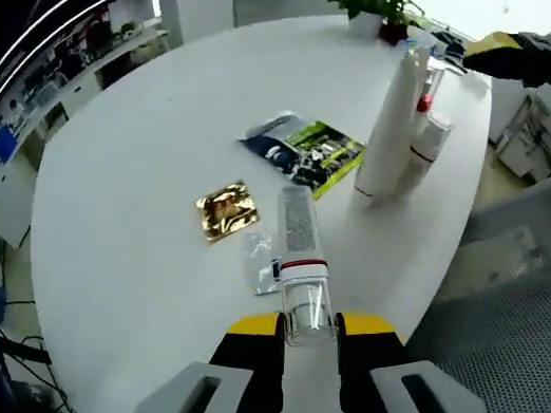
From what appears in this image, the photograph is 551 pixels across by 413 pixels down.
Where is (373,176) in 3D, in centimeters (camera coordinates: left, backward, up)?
(-8.8, -19.0, 2.8)

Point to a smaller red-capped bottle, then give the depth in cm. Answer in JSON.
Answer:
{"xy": [424, 102], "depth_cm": 15.1}

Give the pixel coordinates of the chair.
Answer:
[513, 317]

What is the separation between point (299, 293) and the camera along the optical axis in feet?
0.377

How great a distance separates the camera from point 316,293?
113 millimetres

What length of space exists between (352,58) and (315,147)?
1.423ft

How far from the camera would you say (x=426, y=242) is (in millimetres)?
209

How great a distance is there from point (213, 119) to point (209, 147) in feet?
0.241

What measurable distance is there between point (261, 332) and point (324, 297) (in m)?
0.044

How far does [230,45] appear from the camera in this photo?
2.071 ft

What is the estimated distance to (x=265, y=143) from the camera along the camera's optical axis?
30.8cm

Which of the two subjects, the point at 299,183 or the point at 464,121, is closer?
the point at 299,183

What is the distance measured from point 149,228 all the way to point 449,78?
0.906m

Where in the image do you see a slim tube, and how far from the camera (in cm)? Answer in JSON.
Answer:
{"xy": [301, 259], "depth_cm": 12.9}

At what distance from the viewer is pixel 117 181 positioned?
11.94 inches

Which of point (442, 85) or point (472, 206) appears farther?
point (442, 85)

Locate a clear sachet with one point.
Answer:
[261,256]

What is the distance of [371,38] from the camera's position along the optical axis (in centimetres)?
68.8

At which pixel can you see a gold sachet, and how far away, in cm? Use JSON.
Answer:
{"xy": [226, 211], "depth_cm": 25.3}

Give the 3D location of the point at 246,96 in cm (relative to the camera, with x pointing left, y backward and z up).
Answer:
(6.0, -39.2, 21.0)

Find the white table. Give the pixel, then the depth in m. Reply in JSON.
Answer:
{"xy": [134, 201], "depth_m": 0.275}

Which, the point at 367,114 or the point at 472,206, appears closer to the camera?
the point at 472,206

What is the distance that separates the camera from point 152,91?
0.480 metres
